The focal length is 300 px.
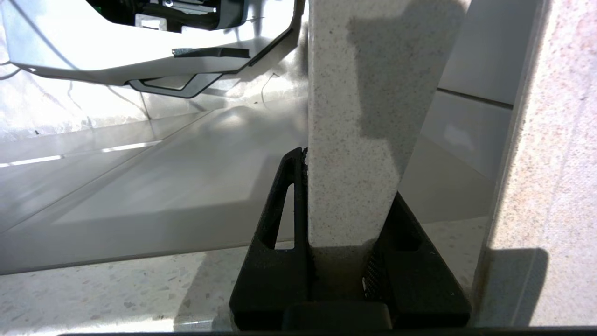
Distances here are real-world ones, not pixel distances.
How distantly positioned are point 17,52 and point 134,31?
260mm

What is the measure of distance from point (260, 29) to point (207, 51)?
11.5cm

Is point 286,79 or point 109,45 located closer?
point 109,45

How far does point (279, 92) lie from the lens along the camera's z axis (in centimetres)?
87.8

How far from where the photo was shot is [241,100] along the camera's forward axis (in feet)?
2.861

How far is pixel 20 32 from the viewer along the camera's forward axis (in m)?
0.605

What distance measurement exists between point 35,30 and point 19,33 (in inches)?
1.33

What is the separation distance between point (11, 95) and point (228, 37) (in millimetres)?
704

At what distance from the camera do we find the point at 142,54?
1.967ft

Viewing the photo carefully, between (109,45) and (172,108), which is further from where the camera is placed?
(172,108)

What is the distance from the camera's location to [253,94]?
2.862ft

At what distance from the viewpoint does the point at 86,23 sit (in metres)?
0.602

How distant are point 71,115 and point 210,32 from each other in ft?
1.806

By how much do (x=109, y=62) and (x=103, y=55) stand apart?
0.020 meters

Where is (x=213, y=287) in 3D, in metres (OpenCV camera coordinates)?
(-0.035, 0.047, 0.120)

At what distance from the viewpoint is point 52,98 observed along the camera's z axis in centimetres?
83.0

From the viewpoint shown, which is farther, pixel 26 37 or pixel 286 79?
pixel 286 79

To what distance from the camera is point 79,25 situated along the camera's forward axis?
23.81 inches

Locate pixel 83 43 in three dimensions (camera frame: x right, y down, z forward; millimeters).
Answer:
(-451, -263, 615)

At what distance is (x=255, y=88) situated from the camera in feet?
2.843

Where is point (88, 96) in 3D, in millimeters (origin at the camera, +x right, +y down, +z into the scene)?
(-599, -207, 836)
